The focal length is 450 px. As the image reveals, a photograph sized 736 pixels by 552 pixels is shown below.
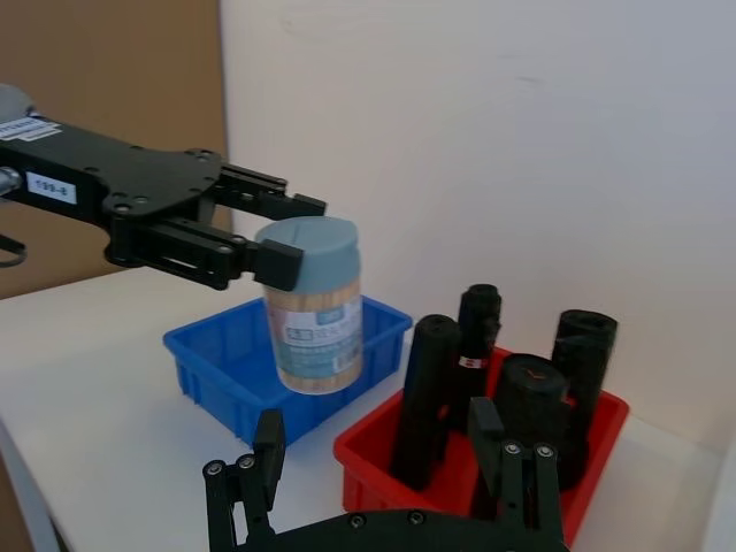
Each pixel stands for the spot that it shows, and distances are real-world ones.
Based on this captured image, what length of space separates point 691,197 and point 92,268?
866mm

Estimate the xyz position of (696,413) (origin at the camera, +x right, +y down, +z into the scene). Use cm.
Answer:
(35.4, 14.7, 48.1)

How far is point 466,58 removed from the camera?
1.781ft

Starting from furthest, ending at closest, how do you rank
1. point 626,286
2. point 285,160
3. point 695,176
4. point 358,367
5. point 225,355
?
1. point 285,160
2. point 225,355
3. point 626,286
4. point 695,176
5. point 358,367

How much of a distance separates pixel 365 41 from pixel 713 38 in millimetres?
403

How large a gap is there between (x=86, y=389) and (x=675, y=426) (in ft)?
2.168

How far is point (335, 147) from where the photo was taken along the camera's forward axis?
719 millimetres

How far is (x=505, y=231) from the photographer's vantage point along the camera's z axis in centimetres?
57.0

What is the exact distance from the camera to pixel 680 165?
1.417ft

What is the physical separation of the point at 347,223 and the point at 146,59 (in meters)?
0.697

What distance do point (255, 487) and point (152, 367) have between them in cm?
47.3

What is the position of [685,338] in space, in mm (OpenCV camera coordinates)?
(334, 65, 468)

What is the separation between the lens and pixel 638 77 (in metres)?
0.435

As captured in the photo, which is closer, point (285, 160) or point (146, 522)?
point (146, 522)

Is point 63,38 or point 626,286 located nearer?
point 626,286

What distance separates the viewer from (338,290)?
0.207 metres

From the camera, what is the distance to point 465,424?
469 mm

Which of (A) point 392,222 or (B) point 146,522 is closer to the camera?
(B) point 146,522

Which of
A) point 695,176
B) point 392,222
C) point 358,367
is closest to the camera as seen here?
point 358,367

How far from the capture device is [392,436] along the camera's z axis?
41.7cm

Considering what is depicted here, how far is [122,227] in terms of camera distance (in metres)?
0.174

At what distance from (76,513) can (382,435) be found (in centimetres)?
26.3

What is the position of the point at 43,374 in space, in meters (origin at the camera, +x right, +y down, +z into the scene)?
(-0.380, 0.115, 0.527)
